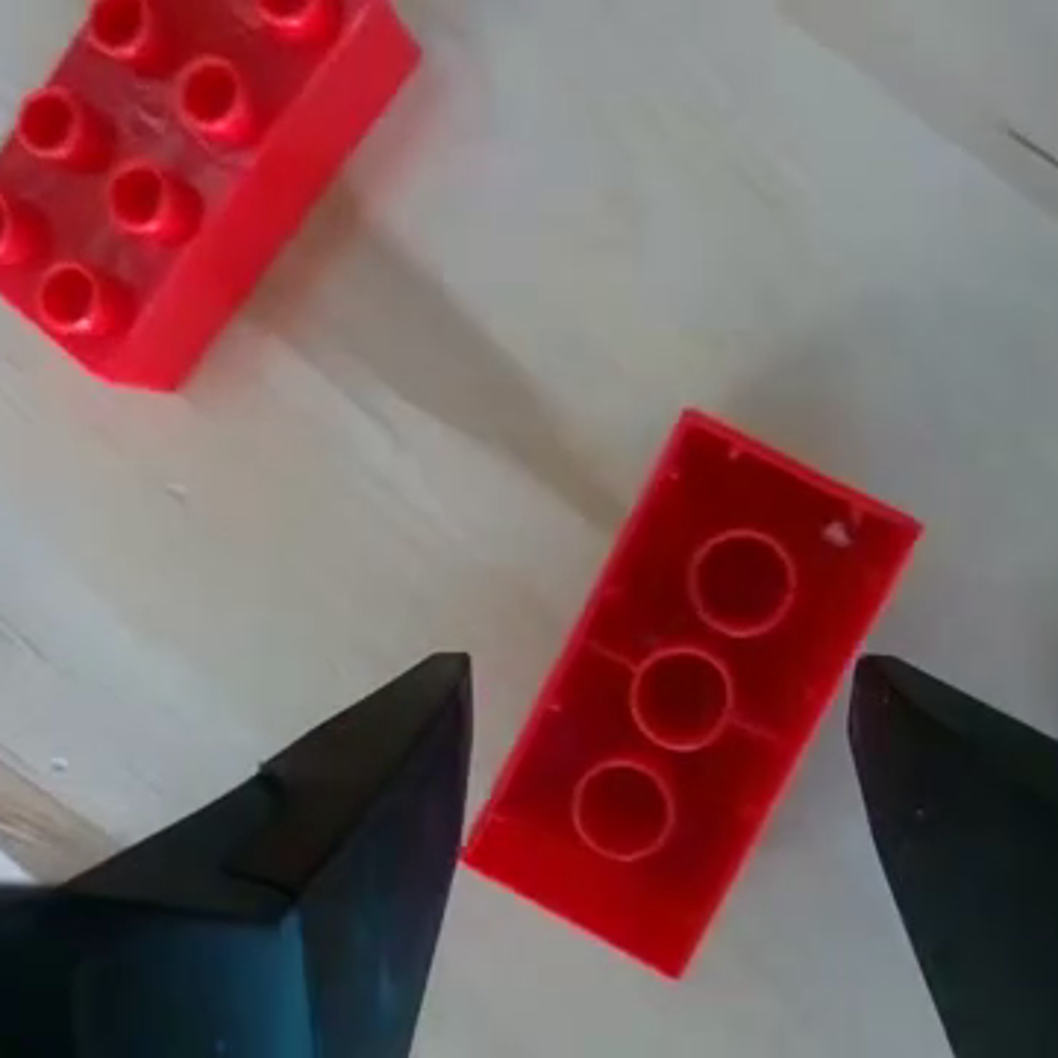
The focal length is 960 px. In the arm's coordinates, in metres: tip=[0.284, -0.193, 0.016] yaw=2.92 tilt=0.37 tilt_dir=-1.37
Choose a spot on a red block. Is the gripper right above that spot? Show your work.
Red block: pixel (689, 692)
Spot straight below the gripper: (682, 695)
Offset right in the image: about 0.001 m
Offset up in the image: about 0.000 m
Image right, in the arm's axes = (cos(yaw), sin(yaw)) = (cos(2.92), sin(2.92)) = (-0.976, 0.220)
Image up, in the arm's axes = (-sin(yaw), cos(yaw)) = (-0.220, -0.976)
Move = offset right * image right + offset up * image up = 0.001 * (-0.976, 0.220) + 0.000 * (-0.220, -0.976) = (-0.001, 0.000) m
Goal = tip + move = (0.284, -0.193) + (-0.001, 0.000) = (0.283, -0.193) m
Distance to move = sqrt((-0.001)^2 + 0.000^2) = 0.001 m
Lined up (within 0.02 m)? 0.001 < 0.02, so yes
